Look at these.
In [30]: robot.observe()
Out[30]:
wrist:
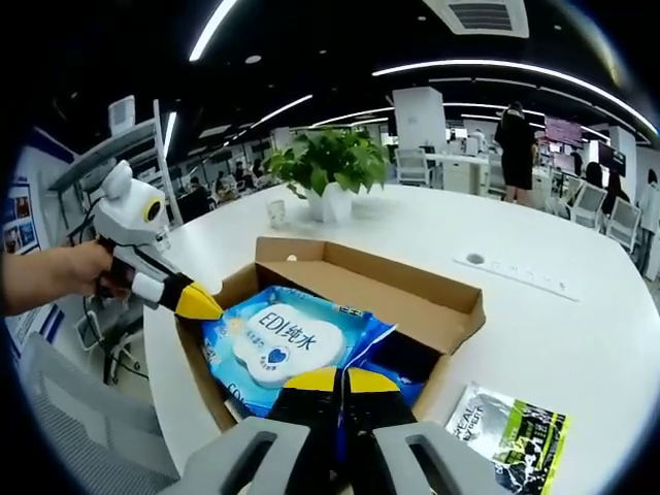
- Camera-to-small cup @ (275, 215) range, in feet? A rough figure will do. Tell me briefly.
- Looks like 2 feet.
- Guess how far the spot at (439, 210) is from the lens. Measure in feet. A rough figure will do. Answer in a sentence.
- The depth is 2 feet.
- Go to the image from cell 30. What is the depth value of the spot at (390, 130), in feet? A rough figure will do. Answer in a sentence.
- I'd say 17 feet.
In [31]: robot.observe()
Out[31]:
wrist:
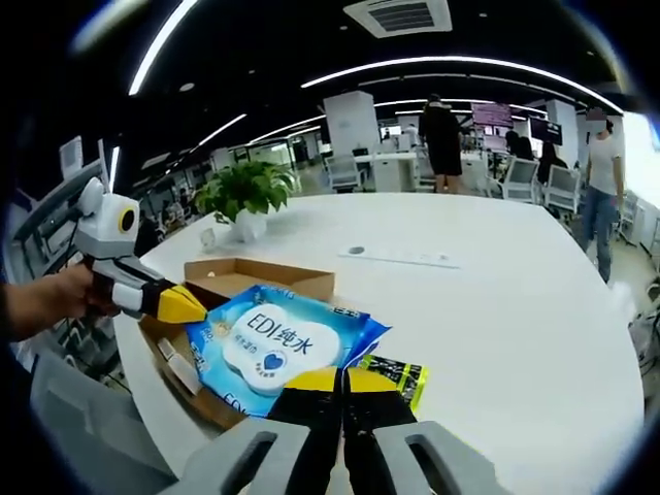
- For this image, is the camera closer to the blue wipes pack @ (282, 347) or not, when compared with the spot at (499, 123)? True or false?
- True
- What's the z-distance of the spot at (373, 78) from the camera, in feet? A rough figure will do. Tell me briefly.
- Looks like 12 feet.
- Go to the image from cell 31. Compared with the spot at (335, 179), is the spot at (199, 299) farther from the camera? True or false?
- False
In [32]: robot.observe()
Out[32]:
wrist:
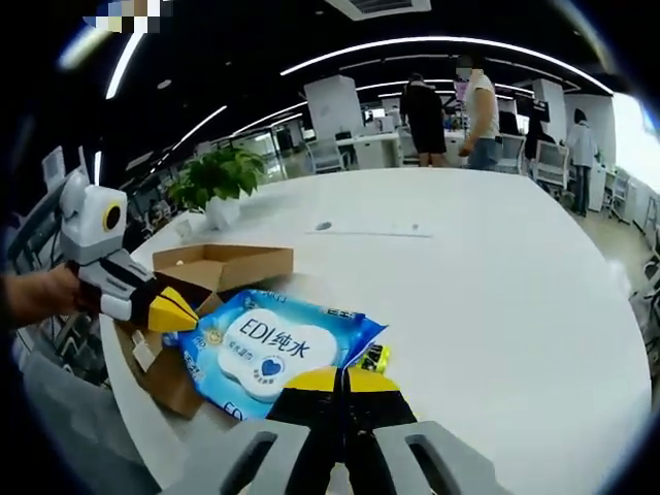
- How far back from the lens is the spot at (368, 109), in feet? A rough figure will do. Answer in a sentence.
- I'd say 17 feet.
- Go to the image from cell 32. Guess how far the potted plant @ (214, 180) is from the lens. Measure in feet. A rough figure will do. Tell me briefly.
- Close to 2 feet.
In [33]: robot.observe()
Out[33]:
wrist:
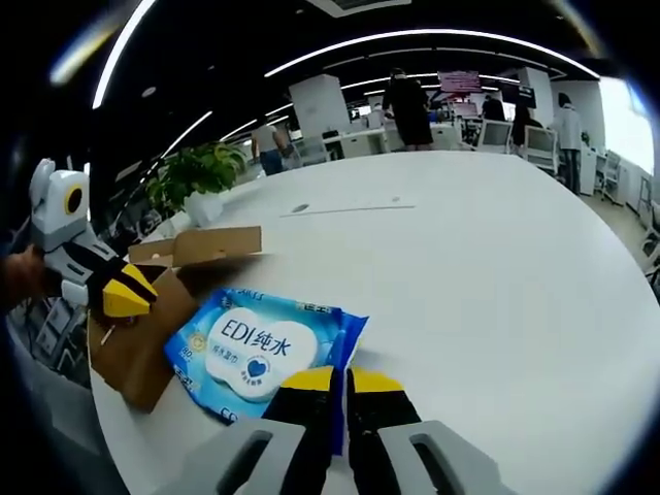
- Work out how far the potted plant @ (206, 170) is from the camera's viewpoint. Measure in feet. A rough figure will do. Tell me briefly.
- Around 2 feet.
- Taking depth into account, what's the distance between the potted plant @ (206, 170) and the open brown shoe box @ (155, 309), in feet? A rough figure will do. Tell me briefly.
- ~2 feet
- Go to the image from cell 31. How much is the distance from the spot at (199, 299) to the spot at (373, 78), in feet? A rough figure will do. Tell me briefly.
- roughly 19 feet
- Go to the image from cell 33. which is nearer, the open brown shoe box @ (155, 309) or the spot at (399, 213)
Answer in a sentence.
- The nearer one is the open brown shoe box @ (155, 309).
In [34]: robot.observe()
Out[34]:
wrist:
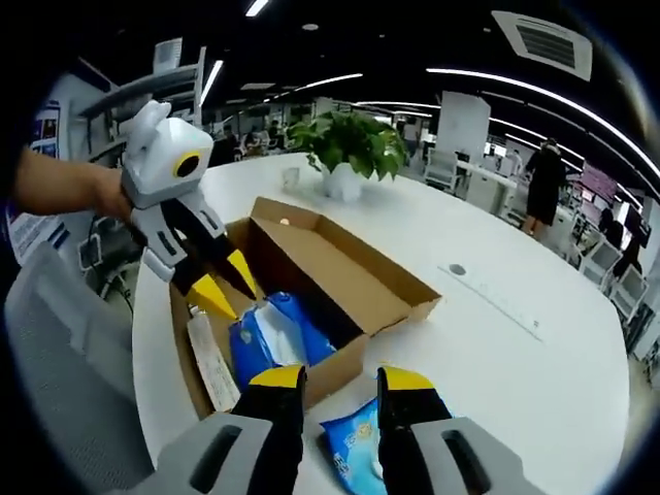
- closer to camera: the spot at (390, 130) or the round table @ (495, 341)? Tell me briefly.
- The round table @ (495, 341), by the look of it.
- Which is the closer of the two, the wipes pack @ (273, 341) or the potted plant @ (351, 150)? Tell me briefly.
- the wipes pack
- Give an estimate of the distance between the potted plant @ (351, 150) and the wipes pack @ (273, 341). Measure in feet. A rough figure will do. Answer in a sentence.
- I'd say 2 feet.
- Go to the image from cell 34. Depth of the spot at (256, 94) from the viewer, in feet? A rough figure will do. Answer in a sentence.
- That's 15 feet.
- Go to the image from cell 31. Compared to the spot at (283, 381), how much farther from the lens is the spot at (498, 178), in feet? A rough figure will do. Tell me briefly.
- by 6 feet
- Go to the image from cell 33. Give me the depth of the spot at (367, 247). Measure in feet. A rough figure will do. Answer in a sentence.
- Its depth is about 1 foot.
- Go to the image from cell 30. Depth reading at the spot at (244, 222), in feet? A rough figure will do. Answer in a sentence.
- The camera is 3 feet from the spot at (244, 222).
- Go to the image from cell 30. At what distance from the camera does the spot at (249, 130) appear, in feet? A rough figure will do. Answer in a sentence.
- The depth is 17 feet.
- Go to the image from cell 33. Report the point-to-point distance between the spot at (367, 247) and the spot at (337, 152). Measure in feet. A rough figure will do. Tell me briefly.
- Approximately 11 feet.
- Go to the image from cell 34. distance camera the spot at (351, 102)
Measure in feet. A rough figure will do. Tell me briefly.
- 17 feet or so.
